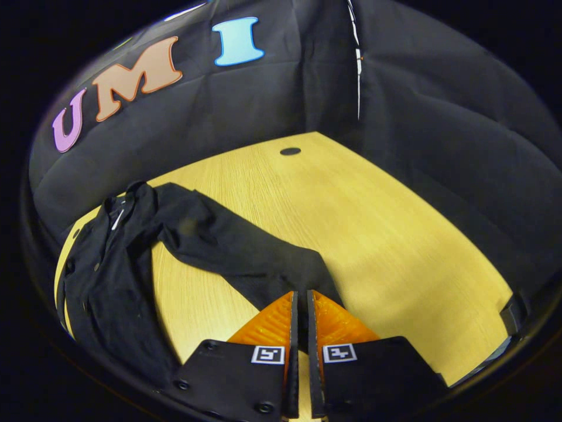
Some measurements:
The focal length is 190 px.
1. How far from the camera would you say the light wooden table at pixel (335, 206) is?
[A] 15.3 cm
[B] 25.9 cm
B
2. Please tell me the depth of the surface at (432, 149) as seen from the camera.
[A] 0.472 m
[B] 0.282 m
A
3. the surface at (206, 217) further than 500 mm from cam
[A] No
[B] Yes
A
